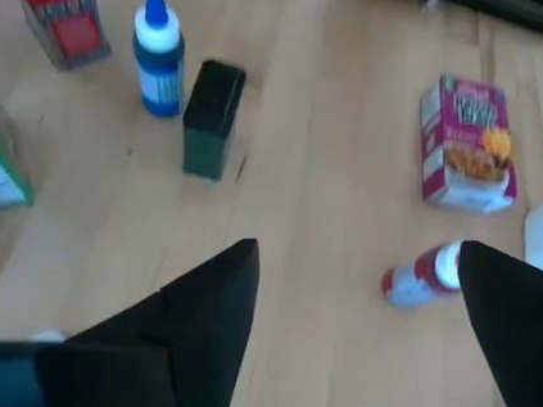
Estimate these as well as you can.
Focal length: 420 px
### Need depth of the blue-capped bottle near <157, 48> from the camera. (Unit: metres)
0.277 metres

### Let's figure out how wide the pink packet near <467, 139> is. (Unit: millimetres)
85 millimetres

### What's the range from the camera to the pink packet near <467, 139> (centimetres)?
38.2 centimetres

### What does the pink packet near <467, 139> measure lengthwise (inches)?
5.2 inches

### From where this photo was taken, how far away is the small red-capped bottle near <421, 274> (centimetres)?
29.1 centimetres

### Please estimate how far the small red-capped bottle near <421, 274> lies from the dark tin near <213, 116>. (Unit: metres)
0.177 metres

